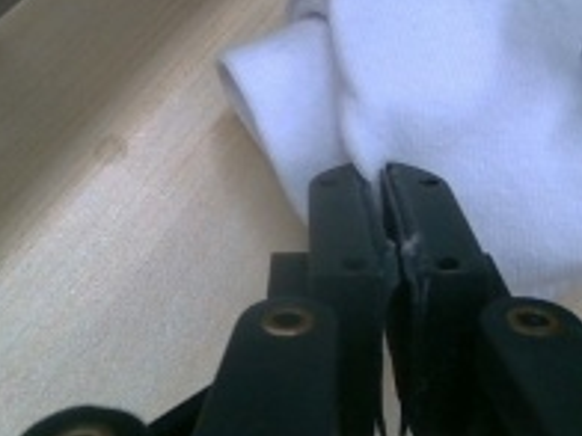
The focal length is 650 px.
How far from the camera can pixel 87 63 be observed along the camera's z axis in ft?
0.43

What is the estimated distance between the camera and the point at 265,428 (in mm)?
52

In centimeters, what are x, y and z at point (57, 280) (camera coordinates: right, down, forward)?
(-4.0, 1.1, 11.4)

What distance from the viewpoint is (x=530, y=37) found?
0.11 meters

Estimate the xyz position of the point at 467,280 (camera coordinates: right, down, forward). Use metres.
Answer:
(0.019, 0.007, 0.070)

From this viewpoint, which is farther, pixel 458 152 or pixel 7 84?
pixel 7 84

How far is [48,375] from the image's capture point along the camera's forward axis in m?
0.11

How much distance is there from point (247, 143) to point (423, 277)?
2.67 inches

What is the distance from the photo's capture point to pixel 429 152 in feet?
0.32

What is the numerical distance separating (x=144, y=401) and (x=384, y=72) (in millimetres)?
67

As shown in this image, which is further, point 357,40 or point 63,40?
point 63,40

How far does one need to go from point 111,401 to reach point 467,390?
61mm

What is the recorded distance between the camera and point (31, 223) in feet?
0.38

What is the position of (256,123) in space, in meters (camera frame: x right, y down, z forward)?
(-0.005, -0.015, 0.103)

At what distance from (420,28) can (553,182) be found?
34mm

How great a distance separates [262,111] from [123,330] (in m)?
0.04

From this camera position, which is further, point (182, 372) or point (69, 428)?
point (182, 372)

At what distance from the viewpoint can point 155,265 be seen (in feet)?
0.39

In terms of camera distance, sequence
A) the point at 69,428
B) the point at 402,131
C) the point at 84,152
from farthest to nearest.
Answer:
the point at 84,152, the point at 402,131, the point at 69,428

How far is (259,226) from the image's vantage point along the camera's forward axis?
0.12 meters

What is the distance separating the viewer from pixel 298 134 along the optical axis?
0.10 meters

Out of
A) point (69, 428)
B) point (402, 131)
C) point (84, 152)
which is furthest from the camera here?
point (84, 152)

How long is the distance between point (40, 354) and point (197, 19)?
0.08 meters
